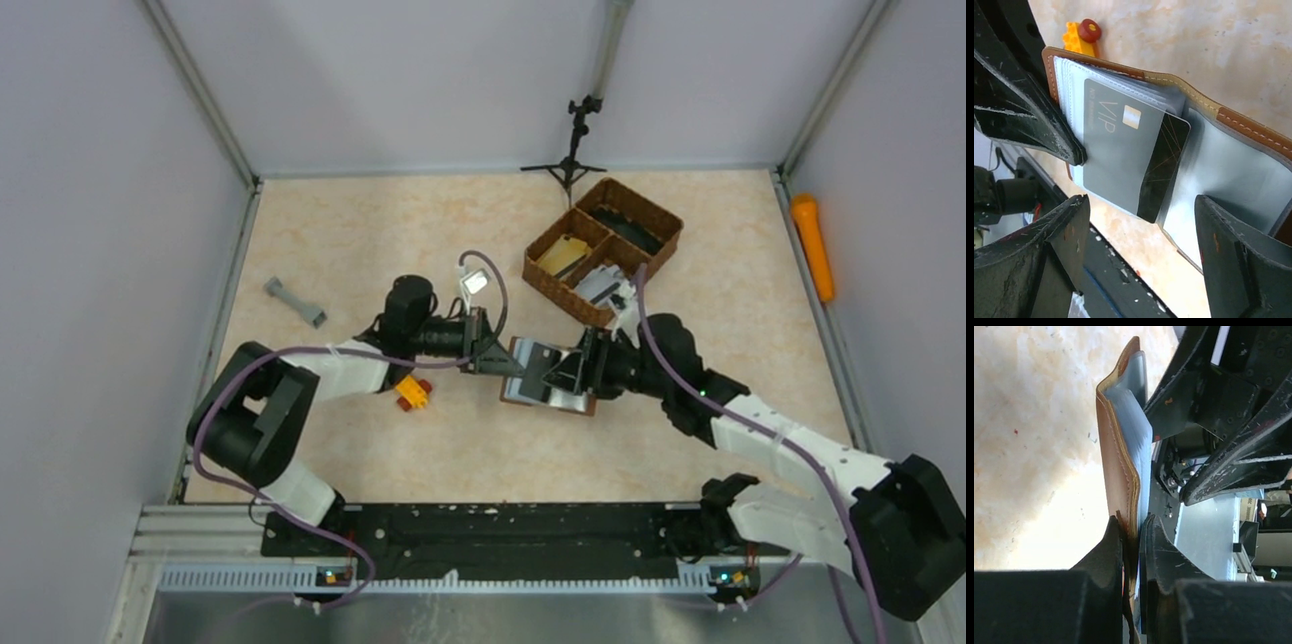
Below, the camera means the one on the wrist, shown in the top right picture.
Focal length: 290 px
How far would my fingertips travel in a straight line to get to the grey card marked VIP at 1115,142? 3.3 cm, roughly.
